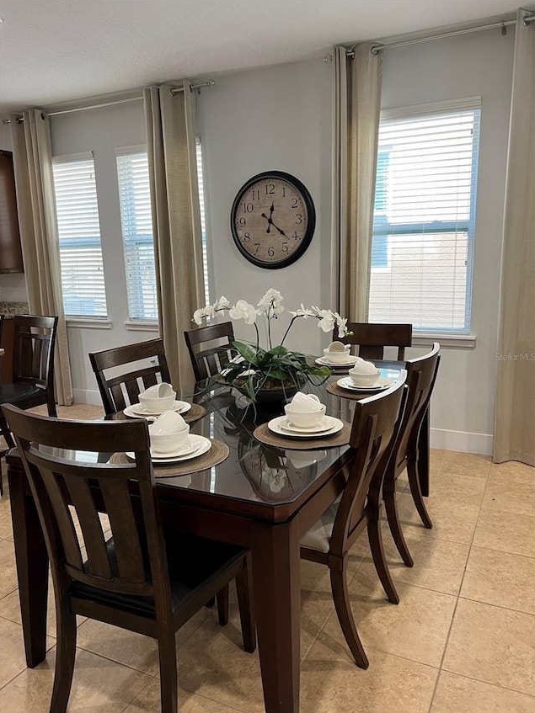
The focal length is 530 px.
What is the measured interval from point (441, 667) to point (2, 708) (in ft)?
4.79

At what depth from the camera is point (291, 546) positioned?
1395 millimetres

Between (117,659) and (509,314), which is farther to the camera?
(509,314)

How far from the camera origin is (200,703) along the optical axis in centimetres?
171

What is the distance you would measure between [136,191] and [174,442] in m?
3.68

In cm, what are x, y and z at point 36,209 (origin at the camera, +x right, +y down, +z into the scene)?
(-218, -139, 503)

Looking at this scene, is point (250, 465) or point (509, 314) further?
point (509, 314)

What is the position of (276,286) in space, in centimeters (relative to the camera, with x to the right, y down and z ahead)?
(7, -55, 423)

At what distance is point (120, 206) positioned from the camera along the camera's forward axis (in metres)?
4.87

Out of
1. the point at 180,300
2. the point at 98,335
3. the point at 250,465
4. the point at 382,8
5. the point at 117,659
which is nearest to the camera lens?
the point at 250,465

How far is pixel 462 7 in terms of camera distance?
3058mm

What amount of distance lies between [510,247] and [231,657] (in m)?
2.81

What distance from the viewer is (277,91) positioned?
13.1 feet

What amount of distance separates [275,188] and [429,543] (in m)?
2.75

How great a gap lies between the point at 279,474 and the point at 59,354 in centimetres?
431

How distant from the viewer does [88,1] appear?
2.88m

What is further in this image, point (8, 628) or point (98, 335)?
point (98, 335)

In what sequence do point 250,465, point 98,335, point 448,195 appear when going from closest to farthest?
point 250,465 → point 448,195 → point 98,335

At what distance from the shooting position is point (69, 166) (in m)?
5.07

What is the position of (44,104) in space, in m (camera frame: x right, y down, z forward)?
(-2.03, -2.29, 4.84)

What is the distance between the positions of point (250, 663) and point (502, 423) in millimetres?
2394

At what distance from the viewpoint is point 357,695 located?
1.73 metres

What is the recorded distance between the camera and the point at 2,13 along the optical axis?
2991mm
